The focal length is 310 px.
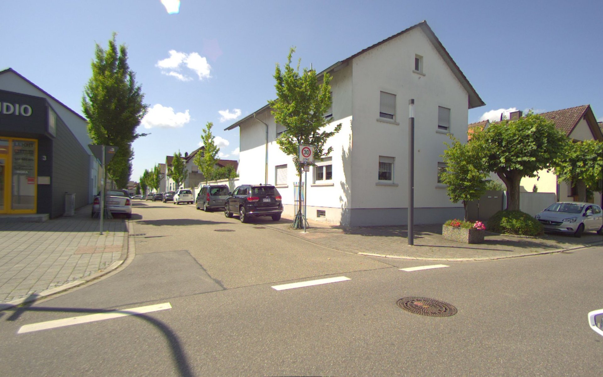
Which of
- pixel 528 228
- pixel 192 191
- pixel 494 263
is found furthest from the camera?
pixel 192 191

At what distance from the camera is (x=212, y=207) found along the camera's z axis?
2110 cm

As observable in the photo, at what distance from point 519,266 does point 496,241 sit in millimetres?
4666

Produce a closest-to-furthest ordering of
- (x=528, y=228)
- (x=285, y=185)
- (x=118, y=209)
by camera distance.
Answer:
(x=528, y=228) < (x=118, y=209) < (x=285, y=185)

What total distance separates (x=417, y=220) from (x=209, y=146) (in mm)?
19546

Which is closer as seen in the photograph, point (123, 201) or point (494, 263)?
point (494, 263)

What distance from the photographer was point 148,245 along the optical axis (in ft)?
27.8

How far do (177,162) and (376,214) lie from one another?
3388 cm

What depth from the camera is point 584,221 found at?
13.8 m

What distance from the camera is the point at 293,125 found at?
11.6 meters

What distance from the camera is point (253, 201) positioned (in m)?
14.1

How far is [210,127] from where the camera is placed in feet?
89.6

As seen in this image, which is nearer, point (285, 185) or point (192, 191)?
point (285, 185)

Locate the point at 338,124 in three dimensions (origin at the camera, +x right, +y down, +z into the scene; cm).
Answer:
(138, -253, 1224)

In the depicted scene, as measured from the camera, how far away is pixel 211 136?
2679 cm

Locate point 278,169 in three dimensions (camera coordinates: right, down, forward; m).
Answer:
(-1.60, -1.27, 19.26)

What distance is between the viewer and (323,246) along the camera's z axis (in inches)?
370

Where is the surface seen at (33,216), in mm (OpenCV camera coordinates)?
(-9615, 885, 10979)

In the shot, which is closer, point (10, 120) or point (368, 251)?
point (368, 251)

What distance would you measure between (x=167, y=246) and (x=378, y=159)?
9.64 metres

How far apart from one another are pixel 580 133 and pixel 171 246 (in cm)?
3229

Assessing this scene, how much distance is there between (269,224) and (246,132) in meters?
11.7

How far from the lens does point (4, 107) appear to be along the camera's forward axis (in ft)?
34.5
